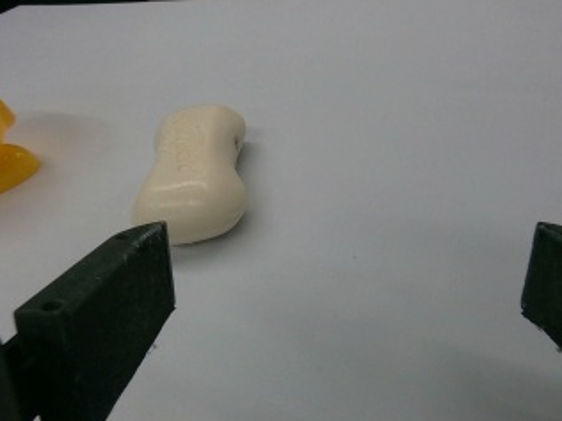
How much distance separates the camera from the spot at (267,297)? 15.1 cm
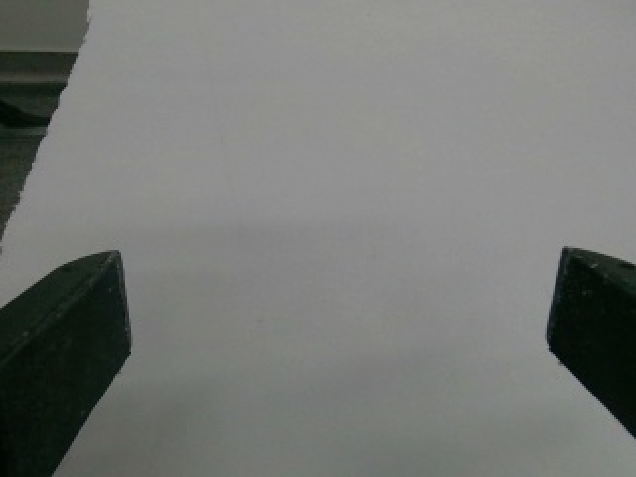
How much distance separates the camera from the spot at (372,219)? 21.4 cm
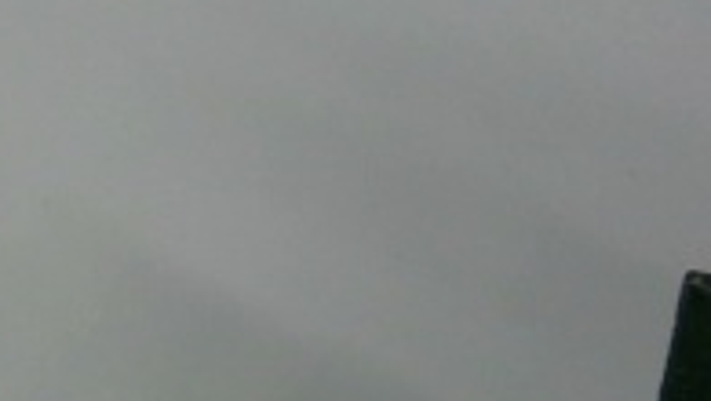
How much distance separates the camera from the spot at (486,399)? 15.6 cm
